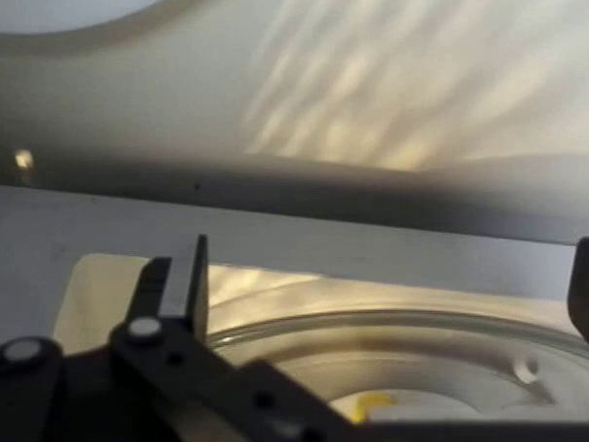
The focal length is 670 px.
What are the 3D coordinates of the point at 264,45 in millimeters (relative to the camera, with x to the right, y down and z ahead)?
(-10, -59, 221)

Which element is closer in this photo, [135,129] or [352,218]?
[135,129]

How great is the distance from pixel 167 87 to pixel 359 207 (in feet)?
0.319

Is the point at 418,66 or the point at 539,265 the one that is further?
the point at 539,265

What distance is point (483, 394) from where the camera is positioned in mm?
308

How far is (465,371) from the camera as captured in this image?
0.963 ft

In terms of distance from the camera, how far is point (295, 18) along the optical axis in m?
0.213

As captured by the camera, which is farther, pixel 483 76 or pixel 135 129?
pixel 135 129

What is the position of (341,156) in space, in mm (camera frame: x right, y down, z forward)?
(18, -25, 261)

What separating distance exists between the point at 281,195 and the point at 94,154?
0.258 feet

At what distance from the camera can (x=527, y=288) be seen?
0.857 ft

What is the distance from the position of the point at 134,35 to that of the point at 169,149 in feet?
0.177

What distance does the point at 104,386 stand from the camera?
0.360 ft

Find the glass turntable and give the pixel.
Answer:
(451, 355)

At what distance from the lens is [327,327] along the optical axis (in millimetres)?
266

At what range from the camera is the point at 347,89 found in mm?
235

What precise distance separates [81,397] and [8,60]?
0.532ft

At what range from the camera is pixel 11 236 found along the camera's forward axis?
24.4cm
